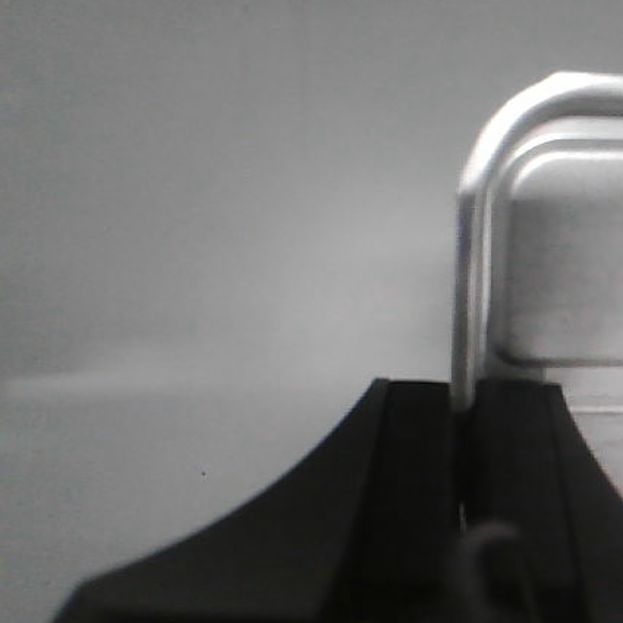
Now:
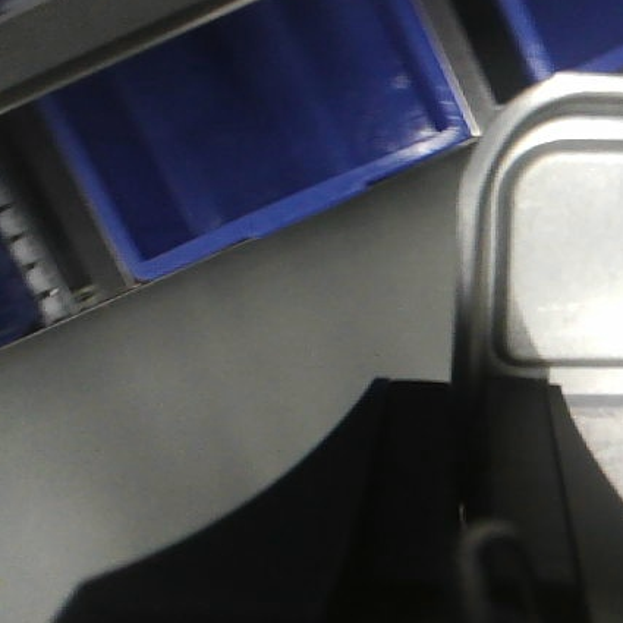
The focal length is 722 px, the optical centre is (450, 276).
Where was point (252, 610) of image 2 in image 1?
on the gripper
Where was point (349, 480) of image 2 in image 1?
[347, 480]
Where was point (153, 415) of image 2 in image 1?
[153, 415]
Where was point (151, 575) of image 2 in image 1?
on the gripper
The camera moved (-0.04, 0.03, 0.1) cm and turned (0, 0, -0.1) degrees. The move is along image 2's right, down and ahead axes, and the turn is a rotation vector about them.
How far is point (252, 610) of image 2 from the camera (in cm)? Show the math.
In image 1: it moves with the camera, so can't triangulate
Depth by eye ~ 5.6 cm
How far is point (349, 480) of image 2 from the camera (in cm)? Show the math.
In image 1: (347, 480)
Lens distortion: small
With the camera's turn undone = (347, 480) rotated by (0, 0, 0.1) degrees = (347, 480)
Shift in x = 347 - 349 = -2 px, too small to triangulate
Depth by eye ~ 8.3 cm
